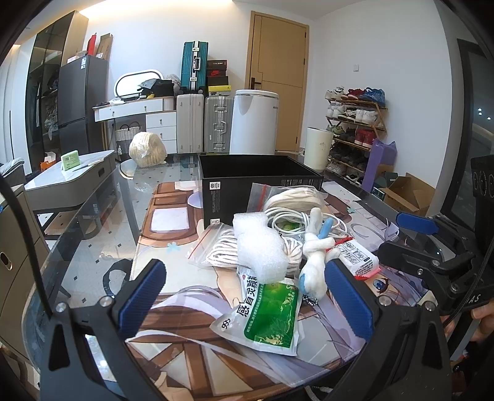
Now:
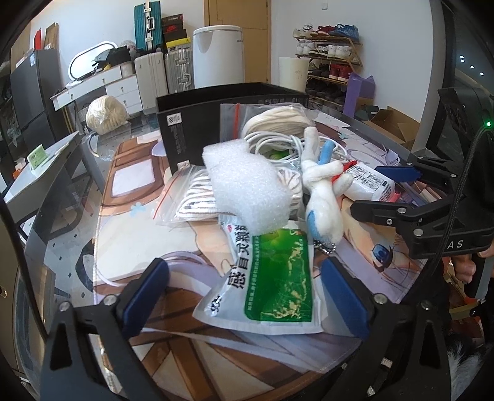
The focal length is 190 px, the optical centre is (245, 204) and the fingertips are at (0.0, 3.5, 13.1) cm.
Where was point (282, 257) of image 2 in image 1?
[277, 302]
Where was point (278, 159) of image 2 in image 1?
[289, 230]
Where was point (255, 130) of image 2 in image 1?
[275, 205]
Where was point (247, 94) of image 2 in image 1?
[274, 174]
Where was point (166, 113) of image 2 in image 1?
[209, 179]
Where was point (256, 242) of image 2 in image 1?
[261, 289]
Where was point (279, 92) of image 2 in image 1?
[299, 173]
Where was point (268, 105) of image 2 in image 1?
[288, 187]
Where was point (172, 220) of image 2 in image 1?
[202, 263]
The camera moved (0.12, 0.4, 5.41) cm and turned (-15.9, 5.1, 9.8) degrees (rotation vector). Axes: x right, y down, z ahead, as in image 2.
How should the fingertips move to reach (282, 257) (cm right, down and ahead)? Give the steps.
Same point in image 1: (277, 302)
Lens distortion: too large to triangulate
Depth ≈ 11.2 cm
Right of the camera ≈ 2.3 cm
Down from the camera ≈ 3.3 cm
Offset = (right, down, depth) - fingertips = (2.3, 3.3, 11.2) - (0.0, 3.5, 13.1) = (2.3, -0.2, -1.9) cm
Between the fingers? maybe
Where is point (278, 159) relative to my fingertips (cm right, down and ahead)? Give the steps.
Same point in image 1: (289, 230)
Lens distortion: too large to triangulate
Depth ≈ 17.9 cm
Right of the camera ≈ 3.2 cm
Down from the camera ≈ -4.4 cm
Offset = (right, down, depth) - fingertips = (3.2, -4.4, 17.9) - (0.0, 3.5, 13.1) = (3.2, -7.9, 4.8) cm
Between the fingers? no
